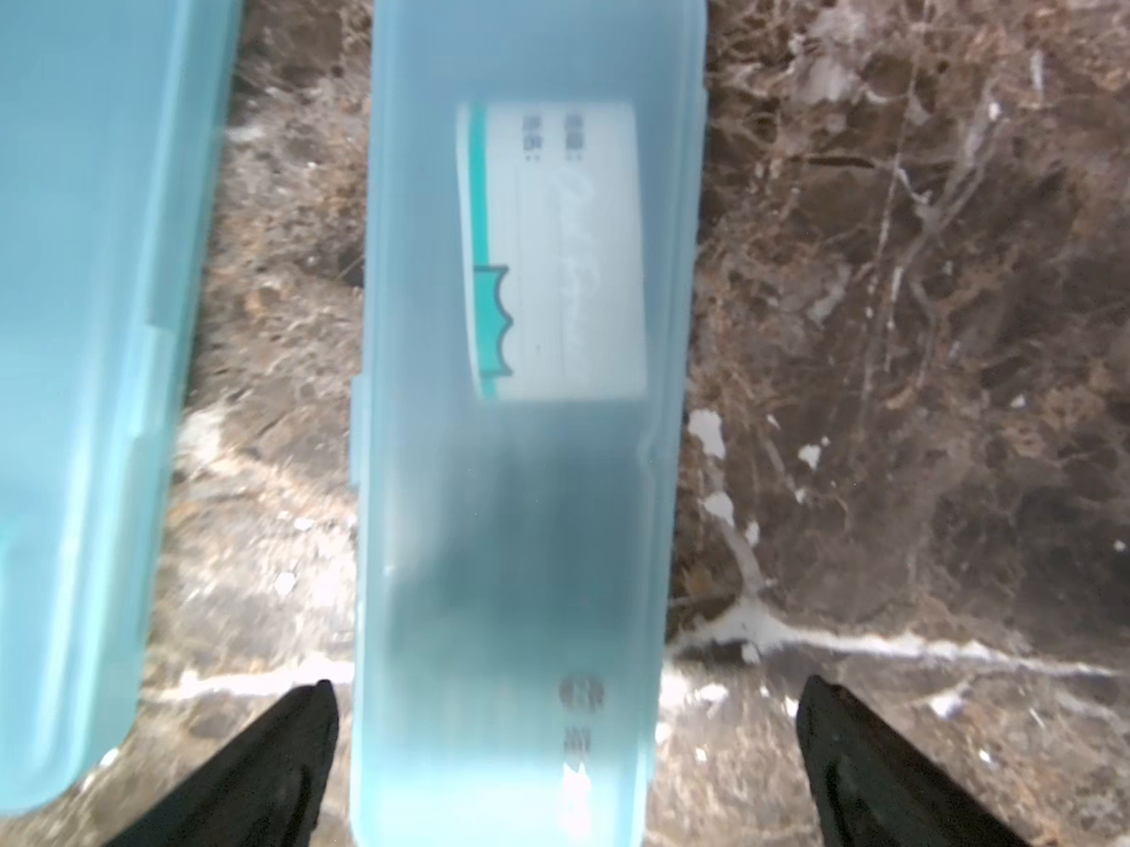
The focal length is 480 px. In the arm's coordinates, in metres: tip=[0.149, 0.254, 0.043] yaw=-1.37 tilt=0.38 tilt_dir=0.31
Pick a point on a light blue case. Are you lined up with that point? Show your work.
Light blue case: pixel (54, 99)
Where the gripper would land: (566, 667)
Gap right in the image ≈ -0.114 m
Gap up in the image ≈ 0.114 m
Image right, in the arm's axes = (cos(yaw), sin(yaw)) = (cos(-1.37), sin(-1.37)) = (0.199, -0.980)
Image up, in the arm's axes = (-sin(yaw), cos(yaw)) = (0.980, 0.199)
Move = gap right × image right + gap up × image up = -0.114 × (0.199, -0.980) + 0.114 × (0.980, 0.199) = (0.089, 0.134) m
Target = tip + move = (0.149, 0.254) + (0.089, 0.134) = (0.238, 0.388) m
Distance to move = √(0.089² + 0.134²) = 0.161 m
Lined up (within 0.02 m)? 0.161 ≥ 0.02, so no
